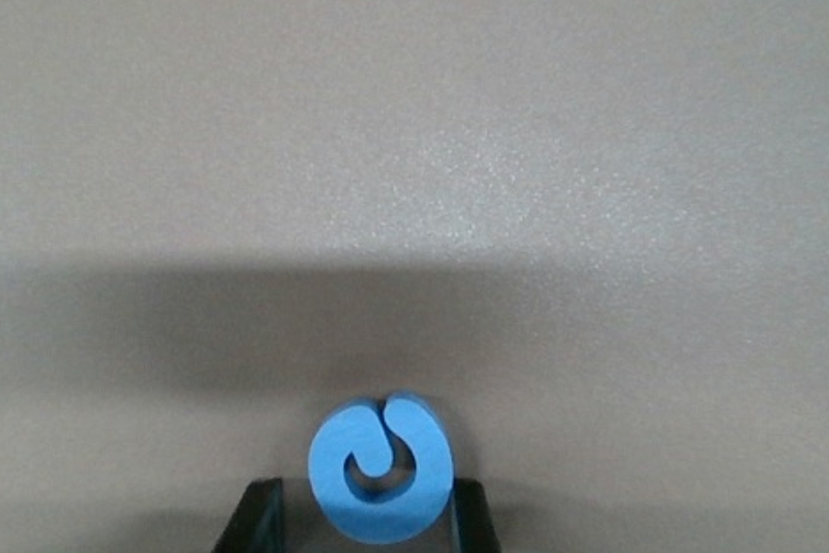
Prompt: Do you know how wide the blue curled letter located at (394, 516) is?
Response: 3 cm.

